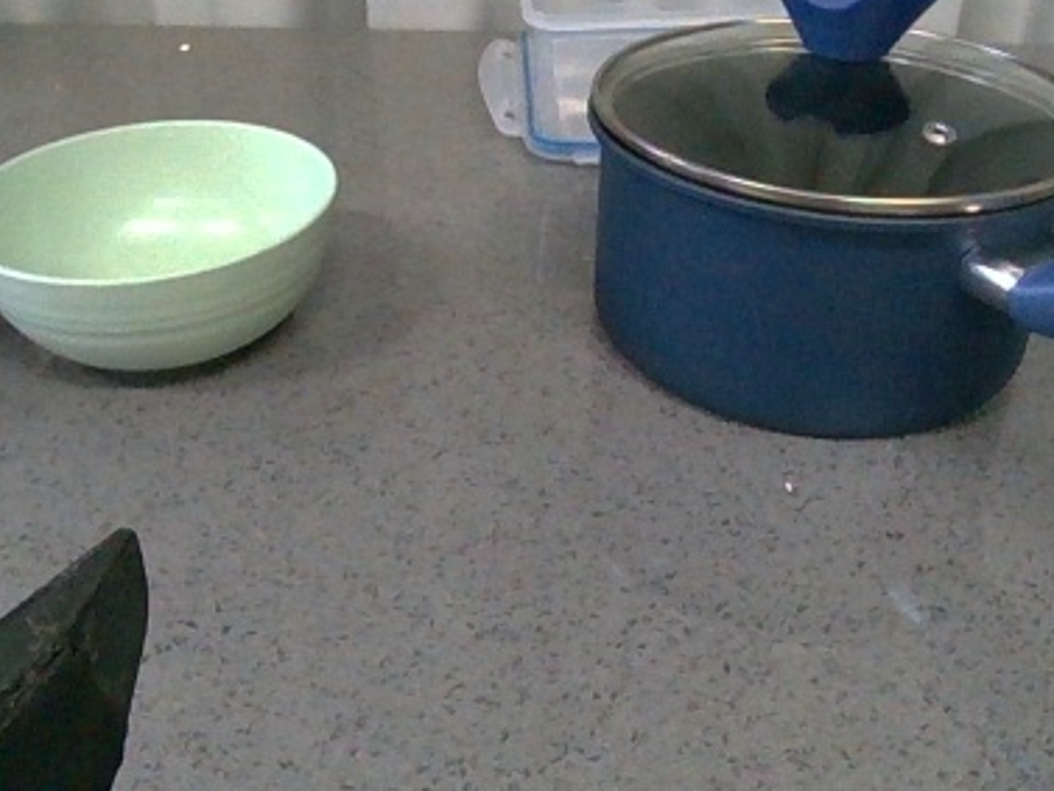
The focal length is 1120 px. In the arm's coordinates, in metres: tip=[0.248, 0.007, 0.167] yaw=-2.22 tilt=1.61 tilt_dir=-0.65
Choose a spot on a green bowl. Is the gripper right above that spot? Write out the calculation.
Green bowl: at (149, 244)
Going straight down, the gripper lands: below the picture
Offset right in the picture: about -0.150 m
Offset up in the picture: about 0.330 m
Picture right, in the arm's axes = (cos(yaw), sin(yaw)) = (cos(-2.22), sin(-2.22)) = (-0.605, -0.797)
Picture up, in the arm's axes = (-sin(yaw), cos(yaw)) = (0.797, -0.605)
Move = offset right * picture right + offset up * picture up = -0.150 * (-0.605, -0.797) + 0.330 * (0.797, -0.605) = (0.354, -0.080) m
New position = tip + move = (0.248, 0.007) + (0.354, -0.080) = (0.602, -0.073) m
Distance to move = sqrt(0.354^2 + (-0.080)^2) = 0.363 m
Lined up (within 0.02 m)? 0.363 >= 0.02, so no
